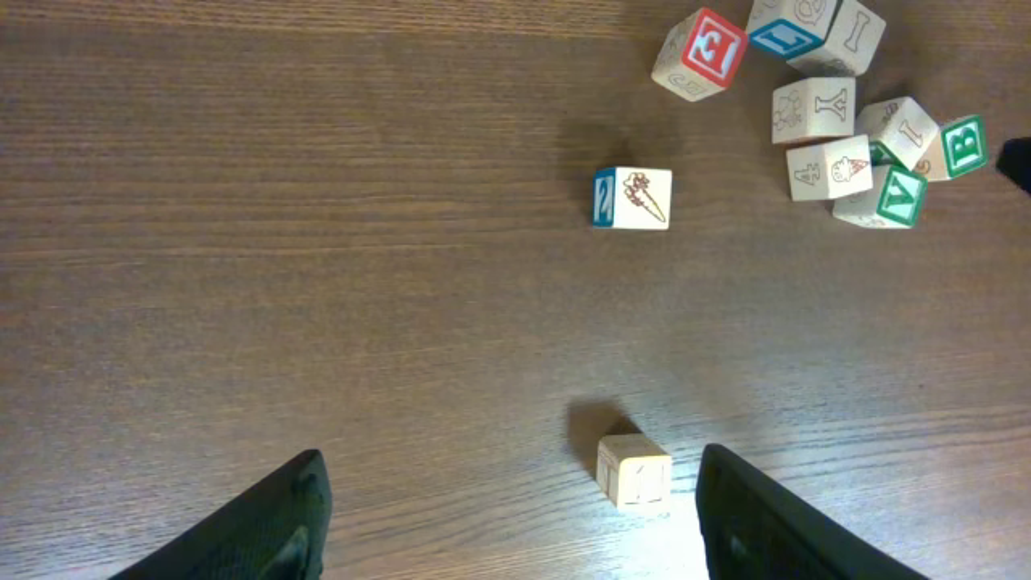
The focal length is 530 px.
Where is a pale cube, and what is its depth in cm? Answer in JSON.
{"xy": [632, 187], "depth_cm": 25.7}
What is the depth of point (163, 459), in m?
0.25
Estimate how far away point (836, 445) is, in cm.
34.8
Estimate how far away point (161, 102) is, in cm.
23.3
